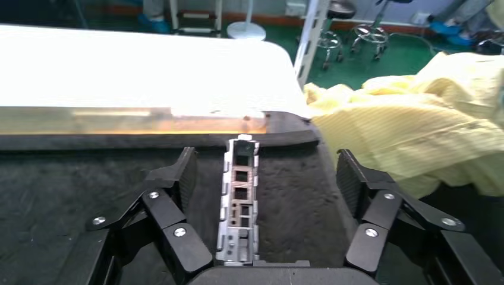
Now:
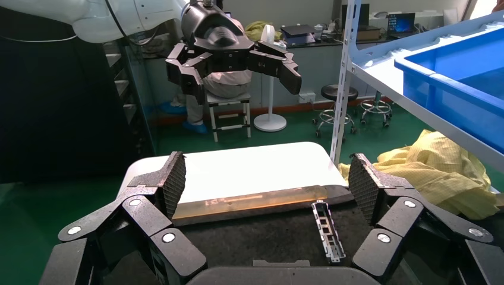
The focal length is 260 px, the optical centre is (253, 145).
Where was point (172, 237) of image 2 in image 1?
on the gripper
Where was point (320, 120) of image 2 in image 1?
hidden
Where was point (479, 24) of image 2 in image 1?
out of view
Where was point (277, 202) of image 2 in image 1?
[171, 129]
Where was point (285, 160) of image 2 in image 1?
[220, 62]
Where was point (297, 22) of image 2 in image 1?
out of view
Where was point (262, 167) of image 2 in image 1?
[179, 67]
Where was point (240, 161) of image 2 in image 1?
[144, 53]
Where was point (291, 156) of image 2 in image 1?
[232, 58]
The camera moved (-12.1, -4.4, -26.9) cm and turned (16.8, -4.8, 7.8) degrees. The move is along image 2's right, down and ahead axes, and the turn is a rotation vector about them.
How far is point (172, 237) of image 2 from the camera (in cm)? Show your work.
Match in image 1: it moves with the camera, so can't triangulate
Depth ~ 8.2 cm
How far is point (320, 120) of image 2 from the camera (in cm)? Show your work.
Match in image 1: hidden, so can't triangulate
Depth ~ 267.0 cm
